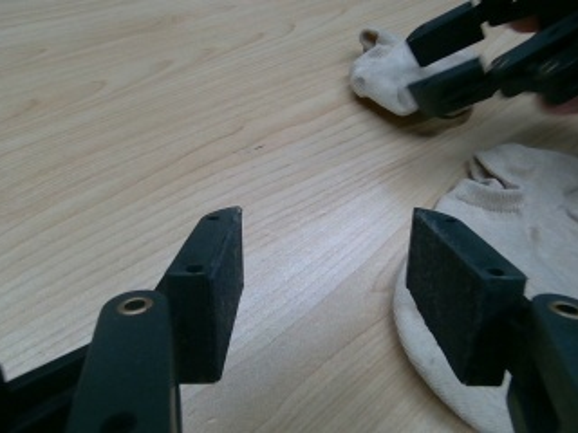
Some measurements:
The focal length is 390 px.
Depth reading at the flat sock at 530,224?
about 0.20 meters
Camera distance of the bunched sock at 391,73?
about 0.25 meters
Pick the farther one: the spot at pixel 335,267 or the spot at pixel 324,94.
the spot at pixel 324,94
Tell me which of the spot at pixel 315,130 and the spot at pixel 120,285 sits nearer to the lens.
the spot at pixel 120,285
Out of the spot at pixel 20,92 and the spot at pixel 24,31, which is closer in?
the spot at pixel 20,92
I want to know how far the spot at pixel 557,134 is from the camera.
about 0.26 meters
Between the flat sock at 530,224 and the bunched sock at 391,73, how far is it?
about 0.12 meters
